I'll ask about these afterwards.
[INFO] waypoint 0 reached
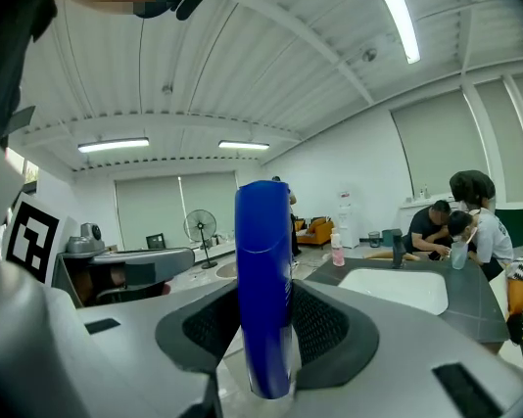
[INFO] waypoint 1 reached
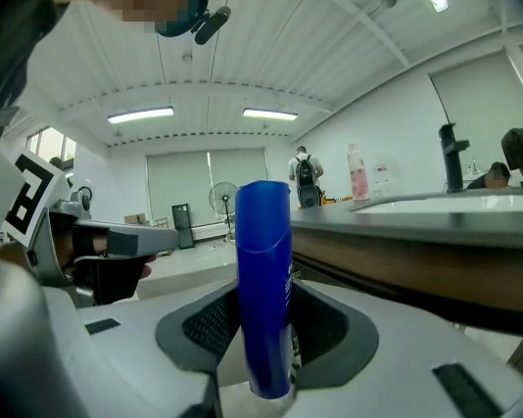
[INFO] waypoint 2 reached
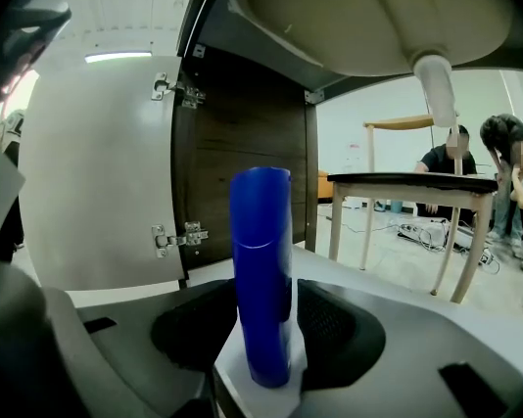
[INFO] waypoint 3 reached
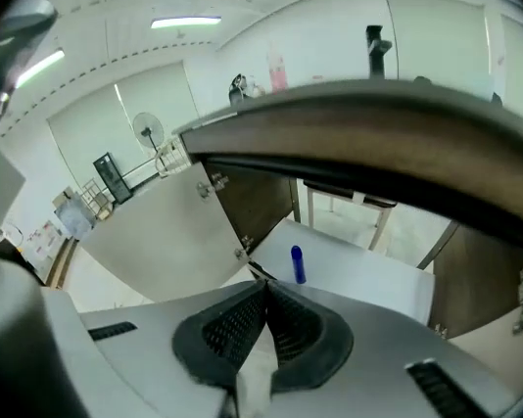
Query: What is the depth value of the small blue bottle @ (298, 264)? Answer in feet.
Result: About 1.4 ft
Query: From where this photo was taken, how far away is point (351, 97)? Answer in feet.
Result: About 0.3 ft
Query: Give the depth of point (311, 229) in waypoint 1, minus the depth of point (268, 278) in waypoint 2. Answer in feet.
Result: 0.5 ft
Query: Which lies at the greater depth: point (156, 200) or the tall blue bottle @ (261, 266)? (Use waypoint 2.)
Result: Point (156, 200)
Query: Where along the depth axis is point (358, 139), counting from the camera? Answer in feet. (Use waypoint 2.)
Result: About 7.5 ft
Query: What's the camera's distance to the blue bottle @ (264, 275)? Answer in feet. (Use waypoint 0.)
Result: About 0.3 ft
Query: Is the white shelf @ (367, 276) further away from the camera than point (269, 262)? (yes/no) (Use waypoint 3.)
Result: No
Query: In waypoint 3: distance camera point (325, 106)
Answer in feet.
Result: About 0.3 ft
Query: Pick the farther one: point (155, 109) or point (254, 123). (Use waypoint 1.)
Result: Point (254, 123)
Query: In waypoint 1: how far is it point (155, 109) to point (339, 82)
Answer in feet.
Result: About 10.6 ft
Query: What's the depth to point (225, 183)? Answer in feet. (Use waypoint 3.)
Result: About 1.5 ft
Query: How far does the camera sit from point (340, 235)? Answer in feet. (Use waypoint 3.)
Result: About 2.9 ft
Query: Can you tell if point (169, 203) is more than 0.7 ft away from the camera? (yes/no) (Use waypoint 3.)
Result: Yes
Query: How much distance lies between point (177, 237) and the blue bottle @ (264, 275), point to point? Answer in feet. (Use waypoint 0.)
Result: About 14.1 ft
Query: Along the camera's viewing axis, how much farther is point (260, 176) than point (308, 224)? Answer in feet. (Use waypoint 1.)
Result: About 13.8 ft
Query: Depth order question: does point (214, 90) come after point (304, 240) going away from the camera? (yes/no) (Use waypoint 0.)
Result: No
